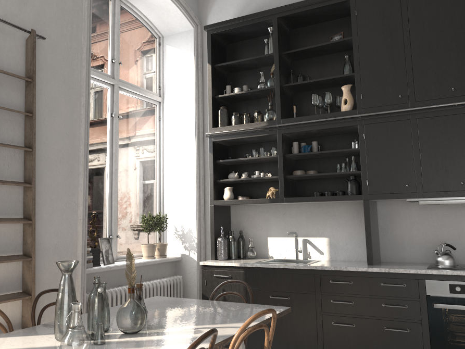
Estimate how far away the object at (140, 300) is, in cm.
264.1
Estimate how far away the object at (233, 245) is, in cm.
498.6
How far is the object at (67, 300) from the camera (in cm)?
233.5
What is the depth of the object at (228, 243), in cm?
510.8
